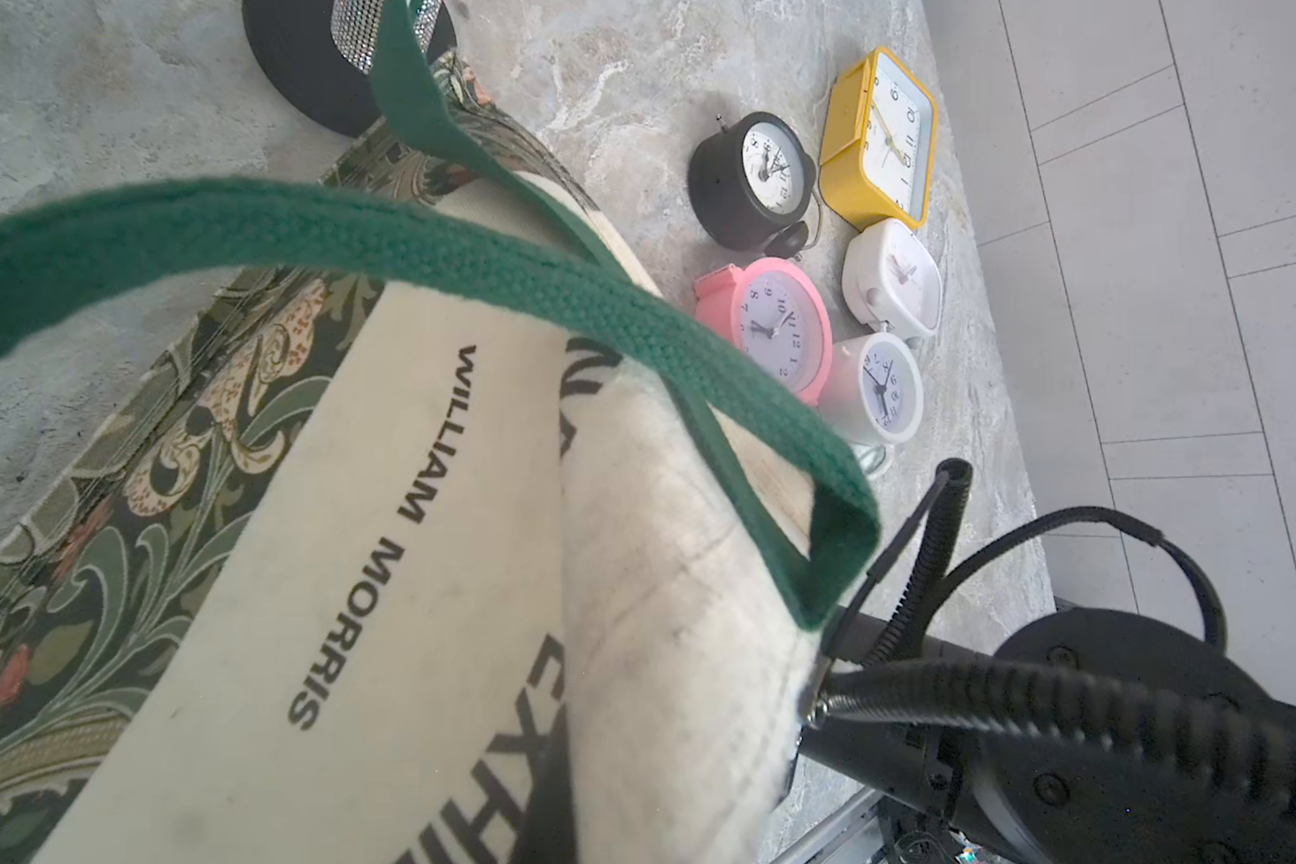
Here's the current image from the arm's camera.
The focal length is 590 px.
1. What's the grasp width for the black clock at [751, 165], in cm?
9.9
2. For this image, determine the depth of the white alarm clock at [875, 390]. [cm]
48.9
